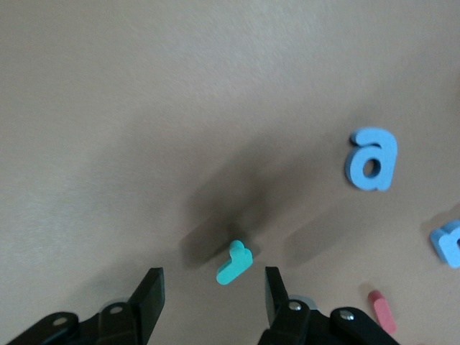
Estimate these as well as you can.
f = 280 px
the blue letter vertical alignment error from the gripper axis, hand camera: Up: 72 millimetres.
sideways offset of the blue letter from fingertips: Right: 89 millimetres.
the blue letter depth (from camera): 156 millimetres.
